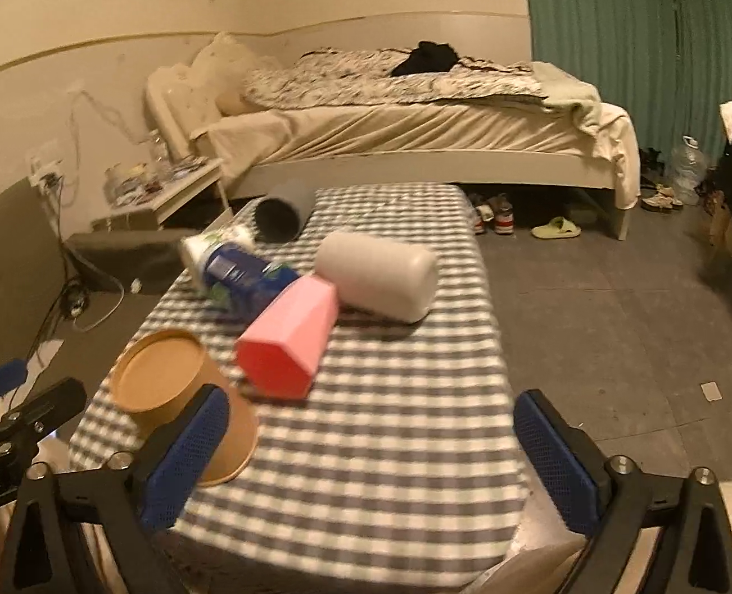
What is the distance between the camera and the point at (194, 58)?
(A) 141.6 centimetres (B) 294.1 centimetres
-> (A) 141.6 centimetres
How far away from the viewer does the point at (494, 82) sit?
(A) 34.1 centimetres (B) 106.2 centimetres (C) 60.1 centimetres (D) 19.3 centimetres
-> (B) 106.2 centimetres
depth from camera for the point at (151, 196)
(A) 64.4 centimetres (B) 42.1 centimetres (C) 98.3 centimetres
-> (C) 98.3 centimetres
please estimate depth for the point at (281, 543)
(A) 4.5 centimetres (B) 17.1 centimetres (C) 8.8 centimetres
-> (B) 17.1 centimetres
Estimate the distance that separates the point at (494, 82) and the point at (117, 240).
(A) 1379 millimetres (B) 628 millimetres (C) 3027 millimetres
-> (A) 1379 millimetres
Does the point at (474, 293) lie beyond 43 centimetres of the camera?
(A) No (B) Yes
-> (A) No
